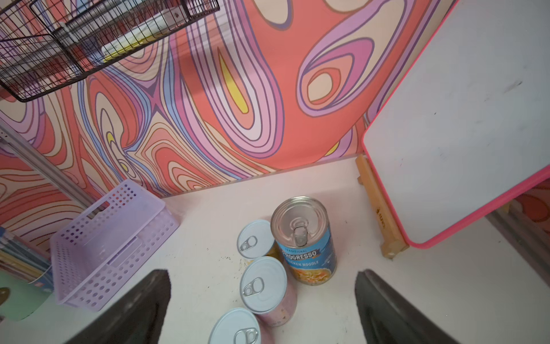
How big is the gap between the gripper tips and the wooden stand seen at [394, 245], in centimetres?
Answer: Measured from the fingertips, the wooden stand seen at [394, 245] is 26.0 cm away.
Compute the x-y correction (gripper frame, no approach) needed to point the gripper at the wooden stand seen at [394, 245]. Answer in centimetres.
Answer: The sideways and vertical offset from the gripper's axis to the wooden stand seen at [394, 245] is 18.2 cm right and 12.2 cm down.
